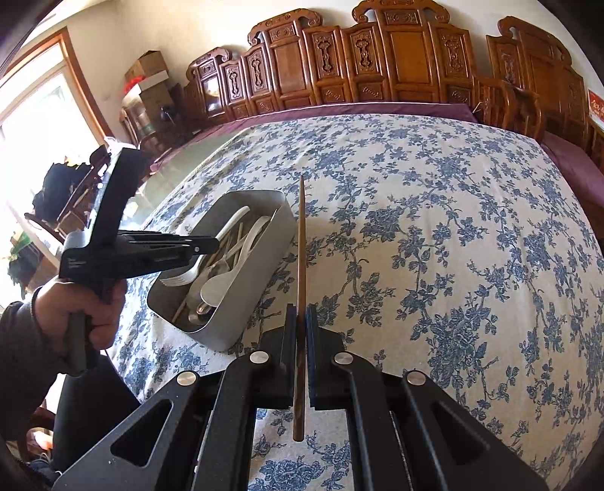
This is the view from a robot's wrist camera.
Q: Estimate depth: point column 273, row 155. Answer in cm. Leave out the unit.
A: 51.5
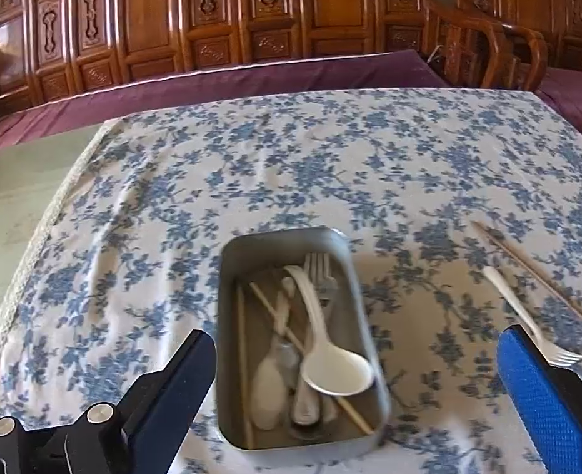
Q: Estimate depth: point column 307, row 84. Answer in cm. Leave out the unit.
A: 107.4
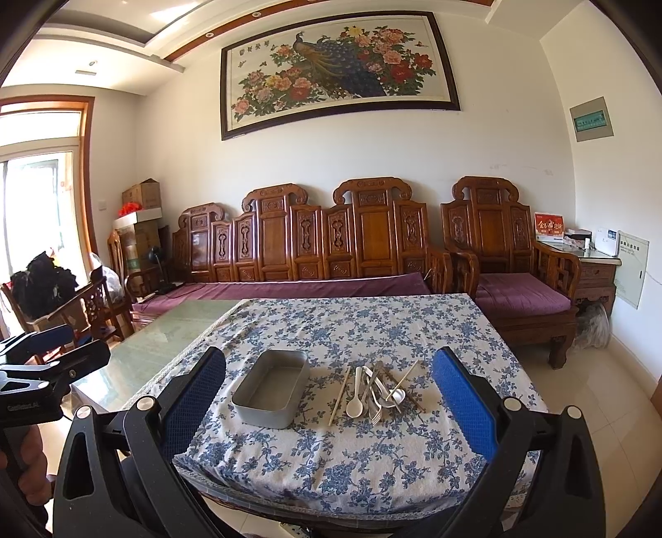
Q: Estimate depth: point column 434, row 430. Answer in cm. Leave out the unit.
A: 38.3
